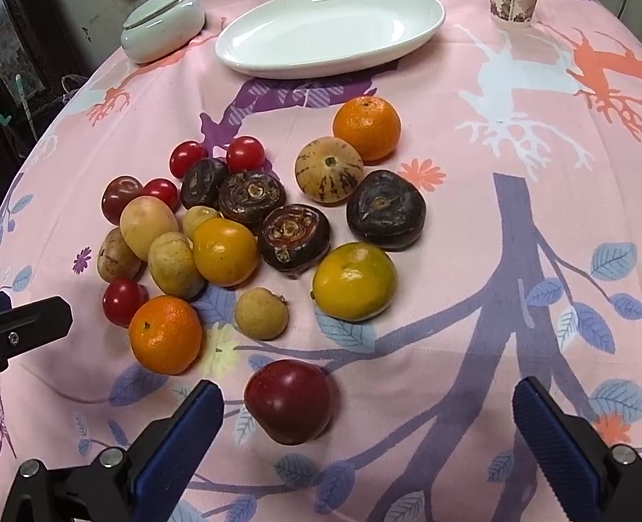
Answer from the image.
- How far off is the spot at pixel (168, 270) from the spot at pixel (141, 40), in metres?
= 0.432
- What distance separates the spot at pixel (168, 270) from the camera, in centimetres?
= 18.9
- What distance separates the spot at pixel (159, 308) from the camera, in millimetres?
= 180
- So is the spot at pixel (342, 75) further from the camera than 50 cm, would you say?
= No
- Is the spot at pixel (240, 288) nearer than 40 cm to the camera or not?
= Yes
